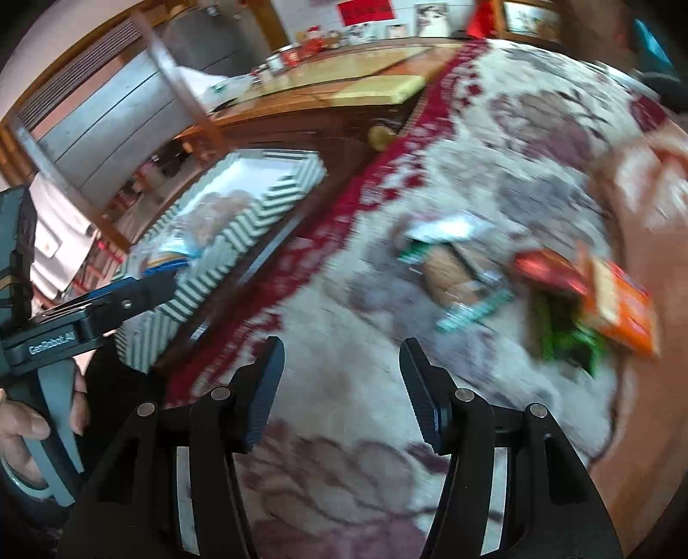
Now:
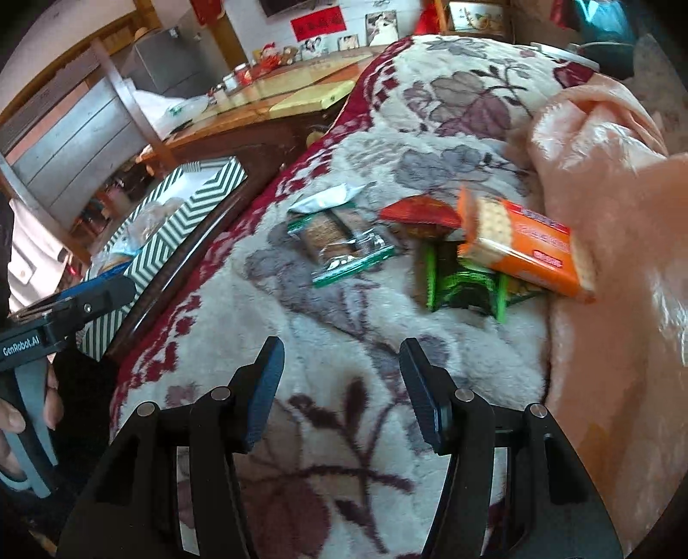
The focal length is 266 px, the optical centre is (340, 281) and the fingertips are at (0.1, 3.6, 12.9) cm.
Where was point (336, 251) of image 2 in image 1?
[459, 293]
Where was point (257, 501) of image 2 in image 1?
[354, 539]
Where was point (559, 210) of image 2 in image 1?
[640, 268]
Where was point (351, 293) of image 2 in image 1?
[475, 342]
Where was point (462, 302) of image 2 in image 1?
[565, 355]
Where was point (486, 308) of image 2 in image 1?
[584, 364]
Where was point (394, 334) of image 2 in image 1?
[514, 388]
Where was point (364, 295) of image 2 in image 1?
[487, 345]
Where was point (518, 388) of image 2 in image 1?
[593, 435]
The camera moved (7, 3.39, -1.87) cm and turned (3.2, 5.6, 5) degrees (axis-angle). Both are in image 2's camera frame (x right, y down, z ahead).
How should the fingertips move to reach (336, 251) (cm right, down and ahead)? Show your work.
Same point in image 1: (459, 293)
Lens distortion: too large to triangulate
Depth by eye ≈ 19.0 cm
Right of the camera = (x - centre x) · depth / focal length = (336 - 340) · 19.0 / 266 = -0.3 cm
Down from the camera = (y - centre y) · depth / focal length = (251 - 281) · 19.0 / 266 = -2.1 cm
From the fingertips = (right, down, depth) - fingertips = (-0.3, -2.1, 19.0) - (0.1, 3.6, 12.9) = (-0.4, -5.7, 6.1) cm
Between the fingers? no
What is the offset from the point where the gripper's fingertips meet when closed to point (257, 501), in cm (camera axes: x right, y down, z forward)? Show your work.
Same point in image 1: (354, 539)
Lens distortion: too large to triangulate
Depth by eye ≈ 12.2 cm
Right of the camera ≈ -5.3 cm
Down from the camera ≈ 14.2 cm
From the fingertips = (right, down, depth) - fingertips = (-5.3, 14.2, 12.2) - (0.1, 3.6, 12.9) = (-5.4, 10.6, -0.7) cm
Between the fingers? no
